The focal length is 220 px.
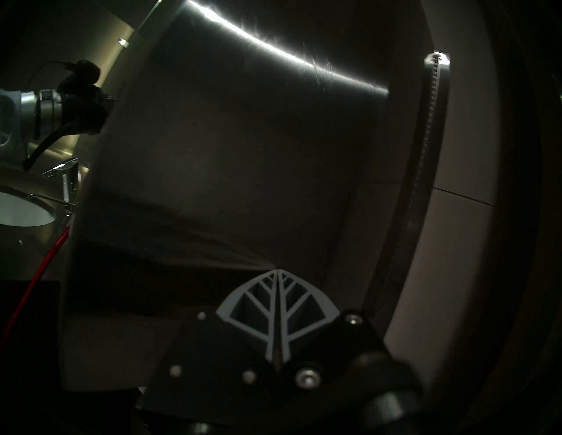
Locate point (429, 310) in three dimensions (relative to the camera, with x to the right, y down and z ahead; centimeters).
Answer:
(26.8, 16.7, 33.7)

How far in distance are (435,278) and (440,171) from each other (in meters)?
0.191

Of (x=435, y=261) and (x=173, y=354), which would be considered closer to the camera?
(x=173, y=354)

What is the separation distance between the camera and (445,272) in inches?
13.19

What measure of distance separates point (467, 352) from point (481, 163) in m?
0.345

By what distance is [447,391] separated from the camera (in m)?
0.299

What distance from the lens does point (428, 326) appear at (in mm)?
333

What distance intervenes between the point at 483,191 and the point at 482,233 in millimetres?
76

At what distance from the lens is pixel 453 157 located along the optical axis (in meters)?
0.346

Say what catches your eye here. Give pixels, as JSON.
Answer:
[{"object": "door", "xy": [228, 152]}]

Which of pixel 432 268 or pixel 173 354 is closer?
pixel 173 354

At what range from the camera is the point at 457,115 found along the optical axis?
34.7cm

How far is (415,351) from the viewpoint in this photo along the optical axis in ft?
1.086

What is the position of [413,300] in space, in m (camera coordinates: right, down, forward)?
(0.241, 0.149, 0.348)

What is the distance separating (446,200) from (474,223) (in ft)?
0.212

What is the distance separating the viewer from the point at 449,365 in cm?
30.6

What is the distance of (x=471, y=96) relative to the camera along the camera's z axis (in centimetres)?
33.7
